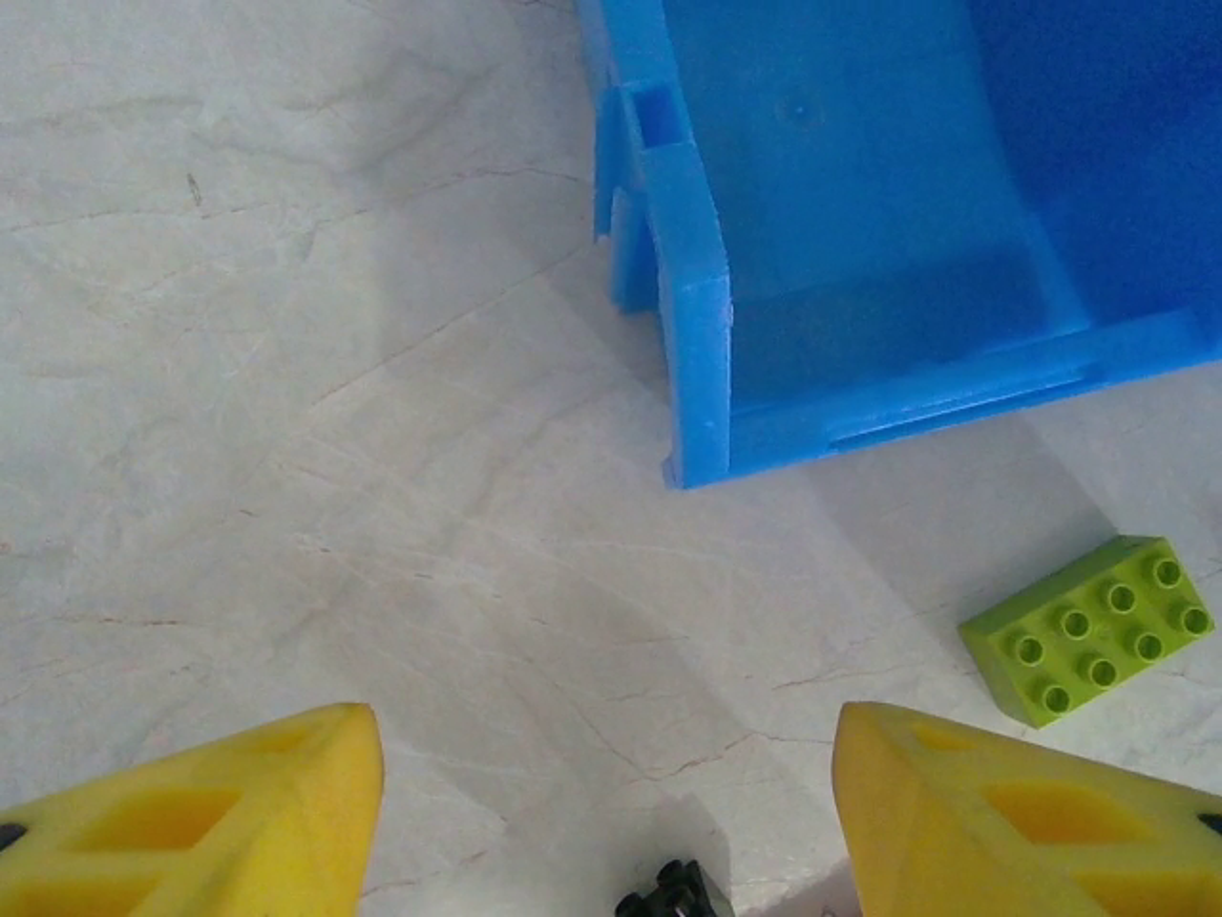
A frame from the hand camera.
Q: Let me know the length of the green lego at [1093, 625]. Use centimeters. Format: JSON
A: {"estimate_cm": 6.5}
